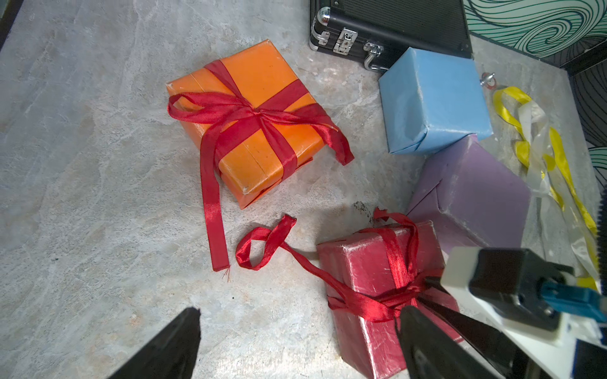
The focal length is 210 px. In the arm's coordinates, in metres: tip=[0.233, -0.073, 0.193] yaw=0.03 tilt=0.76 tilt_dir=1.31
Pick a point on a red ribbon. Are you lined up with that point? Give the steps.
Red ribbon: at (224, 108)
Where the gripper would land if lowered straight down: (261, 273)
Offset right in the picture ~ -0.051 m
Offset up in the picture ~ 0.157 m
Picture right, in the arm's axes = (cos(yaw), sin(yaw)) = (cos(0.03), sin(0.03)) = (1.000, 0.030)
Picture up, in the arm's axes = (-sin(yaw), cos(yaw)) = (-0.030, 1.000)
Move = offset right * picture right + offset up * picture up = -0.051 * (1.000, 0.030) + 0.157 * (-0.030, 1.000) = (-0.056, 0.155) m
Goal = tip + move = (0.233, -0.073) + (-0.056, 0.155) = (0.177, 0.082) m
Distance to move = sqrt((-0.056)**2 + 0.155**2) = 0.165 m
Lined up (within 0.02 m)? 0.165 >= 0.02, so no
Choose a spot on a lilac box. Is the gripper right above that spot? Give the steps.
Lilac box: at (471, 195)
Where the gripper would land if lowered straight down: (261, 273)
Offset right in the picture ~ 0.269 m
Offset up in the picture ~ 0.094 m
Picture right, in the arm's axes = (cos(yaw), sin(yaw)) = (cos(0.03), sin(0.03)) = (1.000, 0.030)
Picture up, in the arm's axes = (-sin(yaw), cos(yaw)) = (-0.030, 1.000)
Move = offset right * picture right + offset up * picture up = 0.269 * (1.000, 0.030) + 0.094 * (-0.030, 1.000) = (0.266, 0.102) m
Goal = tip + move = (0.233, -0.073) + (0.266, 0.102) = (0.499, 0.029) m
Distance to move = sqrt(0.266**2 + 0.102**2) = 0.285 m
Lined up (within 0.02 m)? 0.285 >= 0.02, so no
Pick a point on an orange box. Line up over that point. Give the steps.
Orange box: at (262, 74)
Where the gripper would land if lowered straight down: (261, 273)
Offset right in the picture ~ -0.016 m
Offset up in the picture ~ 0.210 m
Picture right, in the arm's axes = (cos(yaw), sin(yaw)) = (cos(0.03), sin(0.03)) = (1.000, 0.030)
Picture up, in the arm's axes = (-sin(yaw), cos(yaw)) = (-0.030, 1.000)
Move = offset right * picture right + offset up * picture up = -0.016 * (1.000, 0.030) + 0.210 * (-0.030, 1.000) = (-0.022, 0.210) m
Goal = tip + move = (0.233, -0.073) + (-0.022, 0.210) = (0.211, 0.137) m
Distance to move = sqrt((-0.022)**2 + 0.210**2) = 0.211 m
Already lined up (within 0.02 m)? 0.211 >= 0.02, so no
